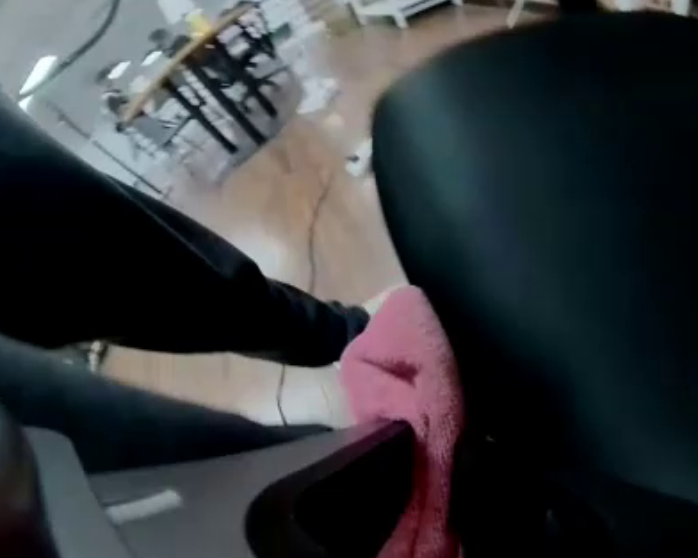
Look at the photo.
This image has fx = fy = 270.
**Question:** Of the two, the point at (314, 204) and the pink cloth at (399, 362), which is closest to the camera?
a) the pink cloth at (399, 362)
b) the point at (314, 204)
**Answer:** a) the pink cloth at (399, 362)

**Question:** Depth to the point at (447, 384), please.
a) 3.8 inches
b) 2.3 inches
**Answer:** a) 3.8 inches

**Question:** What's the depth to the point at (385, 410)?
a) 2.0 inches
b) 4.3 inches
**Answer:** b) 4.3 inches

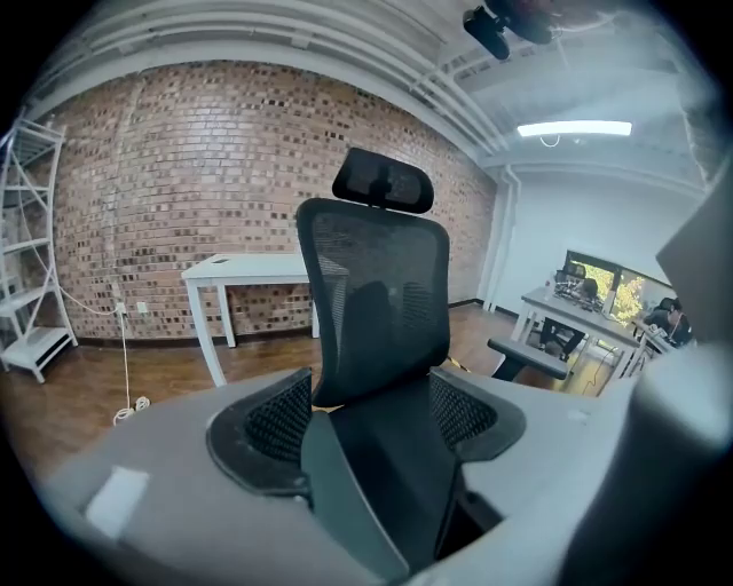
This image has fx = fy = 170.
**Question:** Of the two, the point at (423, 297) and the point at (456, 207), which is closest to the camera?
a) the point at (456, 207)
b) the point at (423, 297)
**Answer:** b) the point at (423, 297)

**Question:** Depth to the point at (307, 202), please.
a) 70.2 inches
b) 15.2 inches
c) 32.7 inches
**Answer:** b) 15.2 inches

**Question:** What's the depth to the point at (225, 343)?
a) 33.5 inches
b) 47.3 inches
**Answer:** b) 47.3 inches

